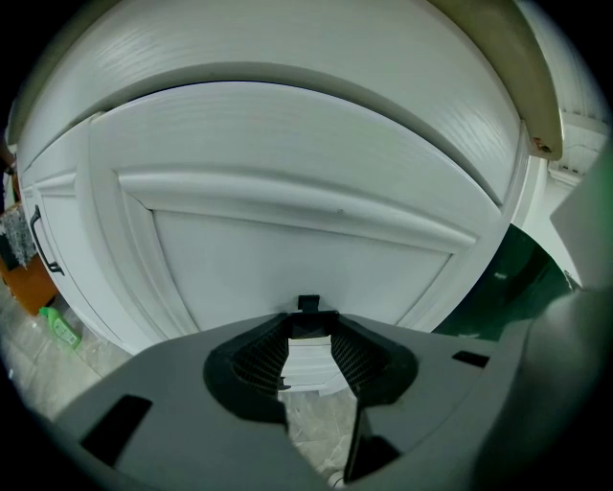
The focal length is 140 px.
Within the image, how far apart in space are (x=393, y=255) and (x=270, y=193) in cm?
9.4

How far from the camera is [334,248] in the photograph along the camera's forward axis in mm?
93

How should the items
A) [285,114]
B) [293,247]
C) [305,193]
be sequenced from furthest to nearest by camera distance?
[293,247] > [305,193] > [285,114]

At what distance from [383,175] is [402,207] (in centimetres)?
2.6

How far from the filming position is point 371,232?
8.4cm

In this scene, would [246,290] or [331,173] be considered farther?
[246,290]

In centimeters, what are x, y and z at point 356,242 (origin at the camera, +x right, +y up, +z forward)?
(3.2, 0.1, 9.2)

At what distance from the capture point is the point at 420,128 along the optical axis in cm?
5.3

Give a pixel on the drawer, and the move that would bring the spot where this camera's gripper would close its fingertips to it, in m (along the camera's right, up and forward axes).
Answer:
(306, 239), offset (-0.008, 0.056, -0.021)

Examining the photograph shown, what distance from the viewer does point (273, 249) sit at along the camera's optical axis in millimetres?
90

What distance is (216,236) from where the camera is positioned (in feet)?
0.27

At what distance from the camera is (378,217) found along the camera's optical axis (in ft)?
0.25

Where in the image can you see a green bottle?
(59, 331)

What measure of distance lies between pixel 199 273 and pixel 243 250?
0.144 feet

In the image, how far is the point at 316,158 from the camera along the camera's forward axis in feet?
0.19

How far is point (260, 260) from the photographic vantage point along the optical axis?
9.2 cm

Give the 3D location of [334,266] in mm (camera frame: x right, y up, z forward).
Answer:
(19, -15, 98)

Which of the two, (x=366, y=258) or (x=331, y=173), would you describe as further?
(x=366, y=258)

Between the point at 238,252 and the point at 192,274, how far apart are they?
46mm
